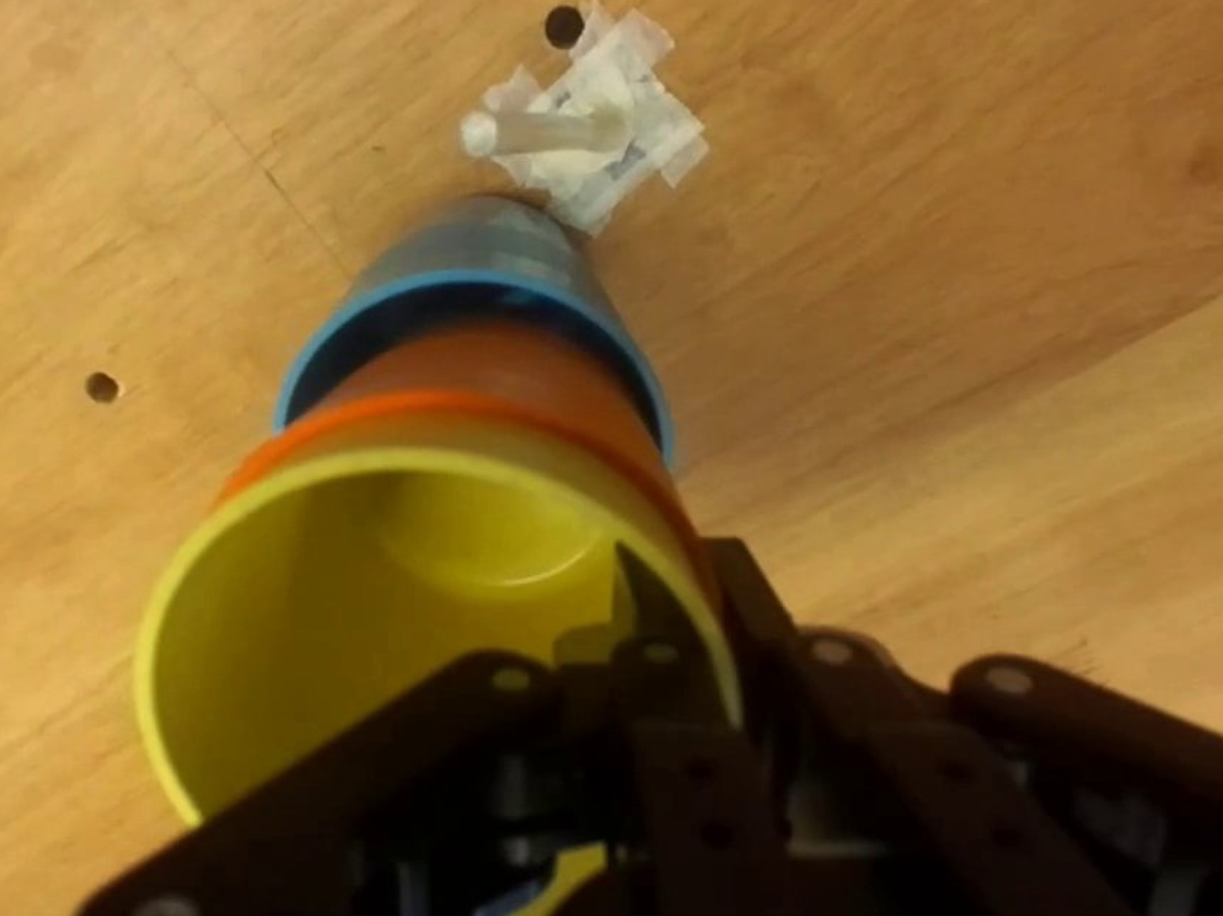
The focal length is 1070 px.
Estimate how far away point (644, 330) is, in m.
0.279
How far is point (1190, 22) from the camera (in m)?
0.234
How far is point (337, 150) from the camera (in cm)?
26.6
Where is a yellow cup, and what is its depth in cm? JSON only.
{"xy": [413, 549], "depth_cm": 22.5}
